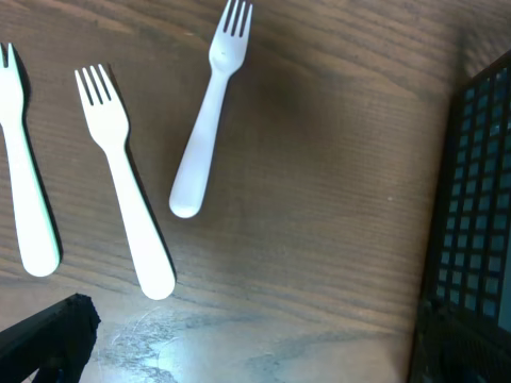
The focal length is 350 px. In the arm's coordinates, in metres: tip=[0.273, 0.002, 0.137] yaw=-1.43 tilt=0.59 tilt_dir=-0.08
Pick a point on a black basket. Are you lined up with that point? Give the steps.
Black basket: at (508, 276)
Going straight down, the gripper lands at: (220, 265)
Gap right in the picture ≈ 0.145 m
Gap up in the picture ≈ 0.001 m
Picture right, in the arm's axes = (cos(yaw), sin(yaw)) = (cos(-1.43), sin(-1.43)) = (0.140, -0.990)
Picture up, in the arm's axes = (-sin(yaw), cos(yaw)) = (0.990, 0.140)
Move = gap right * picture right + gap up * picture up = 0.145 * (0.140, -0.990) + 0.001 * (0.990, 0.140) = (0.021, -0.143) m
Goal = tip + move = (0.273, 0.002) + (0.021, -0.143) = (0.294, -0.141) m
Distance to move = sqrt(0.021^2 + (-0.143)^2) = 0.145 m
Lined up (within 0.02 m)? 0.145 >= 0.02, so no
